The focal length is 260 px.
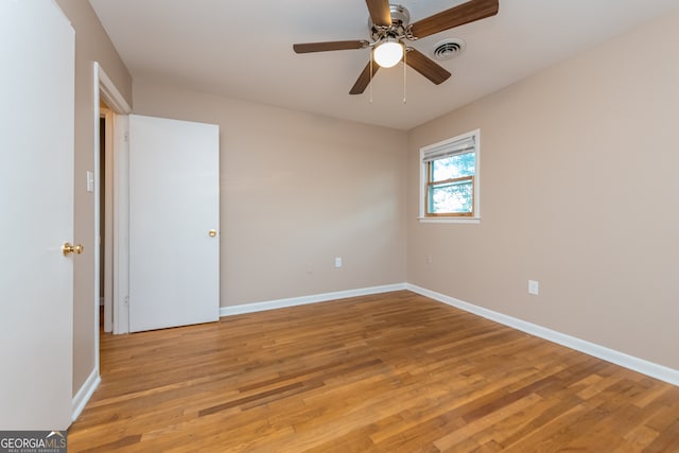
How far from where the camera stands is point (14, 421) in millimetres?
952

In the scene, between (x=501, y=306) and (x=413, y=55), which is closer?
(x=413, y=55)

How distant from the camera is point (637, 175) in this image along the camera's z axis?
6.18 feet

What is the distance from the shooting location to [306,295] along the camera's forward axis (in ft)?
11.2

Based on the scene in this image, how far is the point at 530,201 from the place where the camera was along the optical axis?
251cm

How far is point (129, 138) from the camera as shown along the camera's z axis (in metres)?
2.44

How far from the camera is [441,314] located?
2.99 meters

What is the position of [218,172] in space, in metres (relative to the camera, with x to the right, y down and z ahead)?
(-1.26, -0.56, 2.71)

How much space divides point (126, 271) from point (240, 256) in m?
1.03

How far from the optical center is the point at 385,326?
265 centimetres

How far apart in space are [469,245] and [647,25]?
2.15 m

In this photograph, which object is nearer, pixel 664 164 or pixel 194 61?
pixel 664 164

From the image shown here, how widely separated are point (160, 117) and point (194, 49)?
2.90ft

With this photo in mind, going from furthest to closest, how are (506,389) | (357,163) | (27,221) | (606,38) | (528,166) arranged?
(357,163)
(528,166)
(606,38)
(506,389)
(27,221)

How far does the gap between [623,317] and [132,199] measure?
4189 millimetres

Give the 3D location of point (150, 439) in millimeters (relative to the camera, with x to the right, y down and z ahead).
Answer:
(-908, 1023, 1256)

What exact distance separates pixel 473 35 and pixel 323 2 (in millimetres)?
1139

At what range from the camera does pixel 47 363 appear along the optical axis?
3.68ft

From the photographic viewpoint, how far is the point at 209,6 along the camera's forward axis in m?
1.73

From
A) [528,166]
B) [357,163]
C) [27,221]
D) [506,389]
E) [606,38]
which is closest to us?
[27,221]

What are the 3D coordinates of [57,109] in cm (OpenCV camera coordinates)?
(-131, -54, 121)

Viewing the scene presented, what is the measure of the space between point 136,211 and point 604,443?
3.60 meters

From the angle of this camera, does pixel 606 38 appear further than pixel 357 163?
No
